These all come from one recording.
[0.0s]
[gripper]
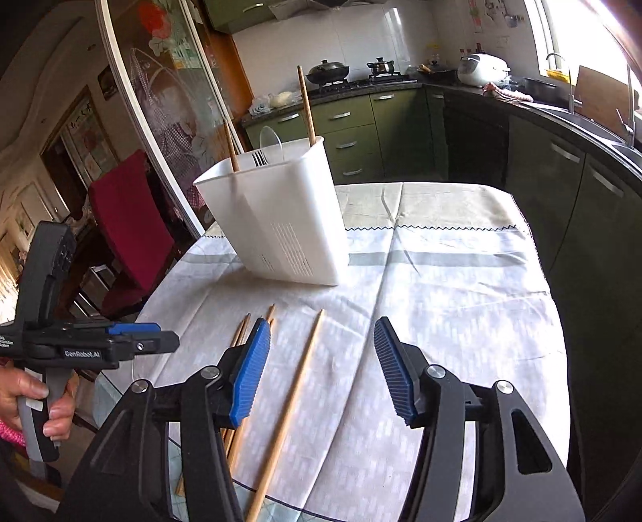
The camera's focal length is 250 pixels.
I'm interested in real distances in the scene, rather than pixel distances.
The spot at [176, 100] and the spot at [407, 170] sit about 159.8cm from each other.
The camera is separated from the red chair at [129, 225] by 84.4cm.
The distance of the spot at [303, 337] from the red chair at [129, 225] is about 104.3cm.
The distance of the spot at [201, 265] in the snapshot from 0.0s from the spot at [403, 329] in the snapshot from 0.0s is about 35.0cm.
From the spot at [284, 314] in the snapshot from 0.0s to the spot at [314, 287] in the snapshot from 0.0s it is 4.9cm.
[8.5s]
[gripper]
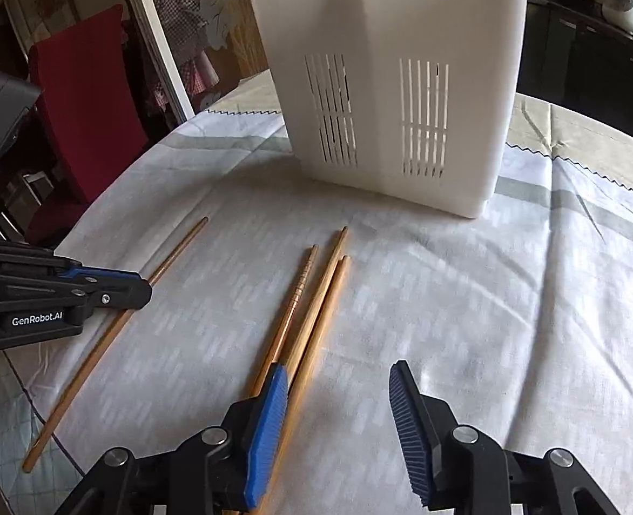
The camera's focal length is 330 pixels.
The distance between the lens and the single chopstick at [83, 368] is 16.6cm.
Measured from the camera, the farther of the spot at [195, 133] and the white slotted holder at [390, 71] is the spot at [195, 133].
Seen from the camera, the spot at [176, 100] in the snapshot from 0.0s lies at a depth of 78.5cm.
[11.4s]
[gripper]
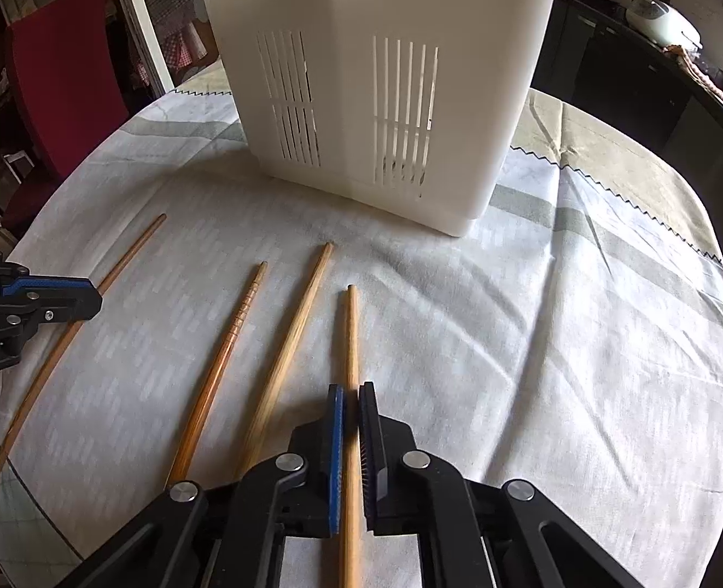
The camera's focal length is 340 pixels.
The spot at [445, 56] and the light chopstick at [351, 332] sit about 11.2cm from each other.
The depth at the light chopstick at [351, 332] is 13.9cm.
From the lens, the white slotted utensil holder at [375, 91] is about 11.3cm away.
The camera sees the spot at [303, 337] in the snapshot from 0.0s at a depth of 25.0cm.
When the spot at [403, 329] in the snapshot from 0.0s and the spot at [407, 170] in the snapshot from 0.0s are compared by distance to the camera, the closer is the spot at [403, 329] in the snapshot from 0.0s.
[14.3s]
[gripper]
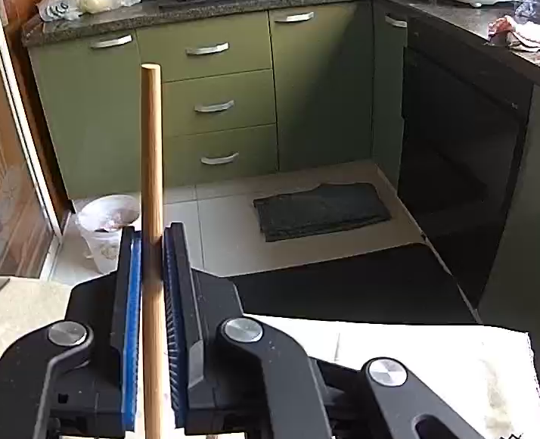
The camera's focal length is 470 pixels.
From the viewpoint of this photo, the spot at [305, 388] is 7.5cm away.
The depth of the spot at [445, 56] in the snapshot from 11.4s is 8.8cm.
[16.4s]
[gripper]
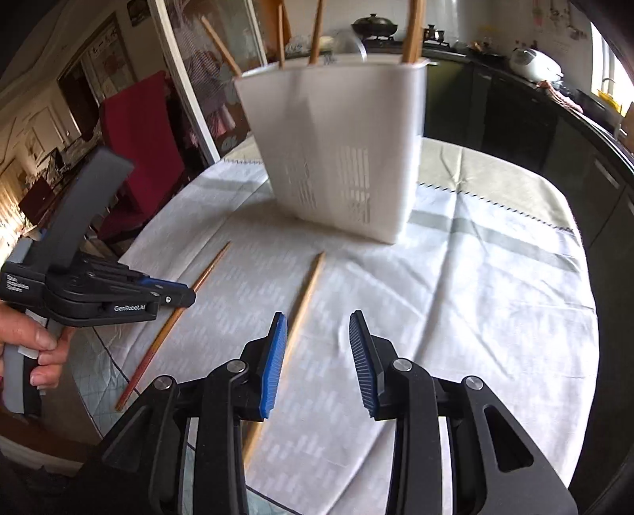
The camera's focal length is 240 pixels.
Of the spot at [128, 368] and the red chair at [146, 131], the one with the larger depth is the red chair at [146, 131].
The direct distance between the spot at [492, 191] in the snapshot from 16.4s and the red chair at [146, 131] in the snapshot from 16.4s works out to 115.5cm.
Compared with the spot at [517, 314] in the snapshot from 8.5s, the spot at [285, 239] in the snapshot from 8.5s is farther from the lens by 6.1cm.
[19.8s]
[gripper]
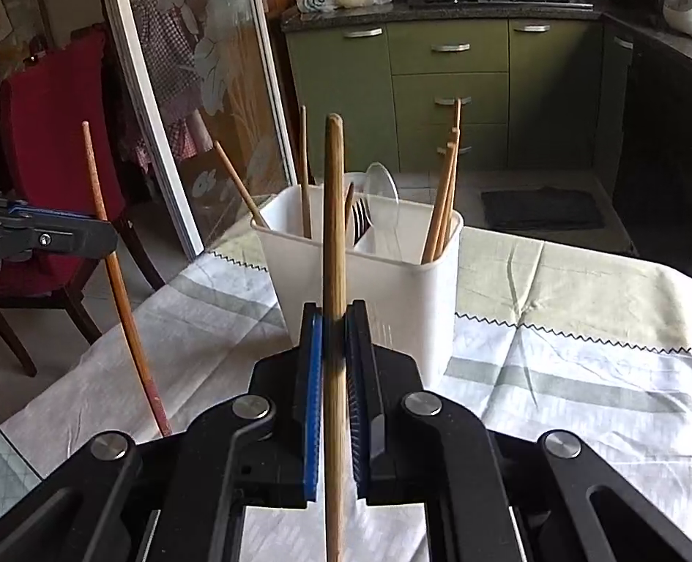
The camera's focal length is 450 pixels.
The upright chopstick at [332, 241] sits 13.8cm from the camera.
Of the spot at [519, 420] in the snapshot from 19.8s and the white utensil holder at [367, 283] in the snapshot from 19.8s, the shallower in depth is the white utensil holder at [367, 283] in the snapshot from 19.8s.
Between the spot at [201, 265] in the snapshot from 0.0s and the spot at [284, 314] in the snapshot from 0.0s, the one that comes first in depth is the spot at [284, 314] in the snapshot from 0.0s.
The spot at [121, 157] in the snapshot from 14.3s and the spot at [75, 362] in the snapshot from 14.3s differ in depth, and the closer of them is the spot at [75, 362] in the snapshot from 14.3s.
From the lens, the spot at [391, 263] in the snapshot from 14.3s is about 154.2cm away.
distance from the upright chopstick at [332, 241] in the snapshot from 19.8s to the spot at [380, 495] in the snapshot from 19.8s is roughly 8.3cm
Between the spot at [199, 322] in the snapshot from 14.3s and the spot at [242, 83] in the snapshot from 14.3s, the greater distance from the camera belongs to the spot at [242, 83] in the snapshot from 14.3s.
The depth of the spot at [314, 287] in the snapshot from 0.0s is 29.6cm.
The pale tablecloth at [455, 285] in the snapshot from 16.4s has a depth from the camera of 18.1cm.
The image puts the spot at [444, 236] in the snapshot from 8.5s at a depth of 18.2cm.
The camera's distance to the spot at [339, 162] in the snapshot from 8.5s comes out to 21.0cm.
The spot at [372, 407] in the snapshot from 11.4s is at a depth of 10.0cm.
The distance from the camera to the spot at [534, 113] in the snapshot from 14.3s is 86.4cm.
